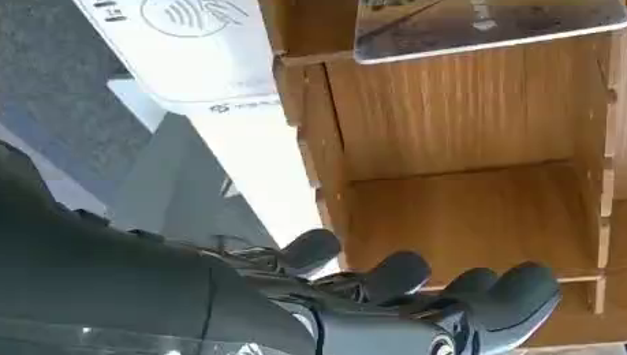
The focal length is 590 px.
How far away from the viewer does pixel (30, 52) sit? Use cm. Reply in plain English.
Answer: The range from the camera to pixel (30, 52) is 148.5 centimeters.
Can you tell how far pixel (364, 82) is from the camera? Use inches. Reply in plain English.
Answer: From the lens, pixel (364, 82) is about 8.9 inches away.
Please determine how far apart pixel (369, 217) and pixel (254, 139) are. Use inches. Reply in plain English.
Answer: A string stretched from pixel (369, 217) to pixel (254, 139) would measure 5.4 inches.
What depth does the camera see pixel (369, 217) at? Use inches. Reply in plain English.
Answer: The camera sees pixel (369, 217) at a depth of 9.8 inches.
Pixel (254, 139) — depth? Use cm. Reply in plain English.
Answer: Seen from the camera, pixel (254, 139) lies at a depth of 36.8 centimeters.
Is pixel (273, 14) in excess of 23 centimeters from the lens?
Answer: Nope
